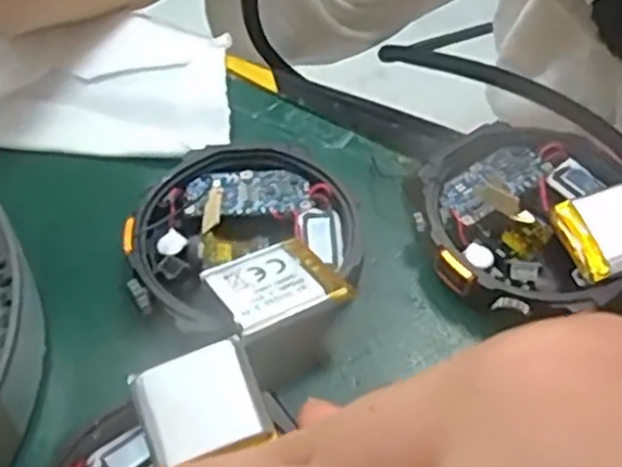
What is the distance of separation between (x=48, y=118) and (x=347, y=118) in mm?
75

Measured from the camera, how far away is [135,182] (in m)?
0.185

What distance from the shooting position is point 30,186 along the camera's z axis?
0.186m

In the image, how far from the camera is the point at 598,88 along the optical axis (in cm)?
30.8

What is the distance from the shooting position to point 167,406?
0.137 m

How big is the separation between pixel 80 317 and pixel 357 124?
0.082 metres

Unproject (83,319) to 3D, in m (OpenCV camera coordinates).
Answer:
(-0.047, 0.018, 0.162)

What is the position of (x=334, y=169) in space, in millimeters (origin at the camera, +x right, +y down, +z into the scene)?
(6, -15, 191)

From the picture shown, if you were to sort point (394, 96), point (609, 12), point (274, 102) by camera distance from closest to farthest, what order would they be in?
point (274, 102) < point (609, 12) < point (394, 96)

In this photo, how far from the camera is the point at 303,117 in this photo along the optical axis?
0.659ft

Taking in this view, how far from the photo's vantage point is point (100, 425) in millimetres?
139

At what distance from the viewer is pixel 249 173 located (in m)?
0.179

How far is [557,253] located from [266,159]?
2.68 inches

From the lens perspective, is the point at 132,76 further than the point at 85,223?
Yes

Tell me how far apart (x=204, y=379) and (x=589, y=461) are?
8.1 cm

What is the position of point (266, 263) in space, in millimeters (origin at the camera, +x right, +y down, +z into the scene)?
(-9, 6, 156)

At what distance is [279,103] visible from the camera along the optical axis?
20.3cm

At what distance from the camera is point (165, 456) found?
0.437ft

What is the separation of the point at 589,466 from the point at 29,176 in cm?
15.3

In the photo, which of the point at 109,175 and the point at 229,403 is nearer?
the point at 229,403

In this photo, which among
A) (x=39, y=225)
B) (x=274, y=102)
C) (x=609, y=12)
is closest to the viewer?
(x=39, y=225)

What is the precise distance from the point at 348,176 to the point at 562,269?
0.054 metres

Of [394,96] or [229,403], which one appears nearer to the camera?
[229,403]
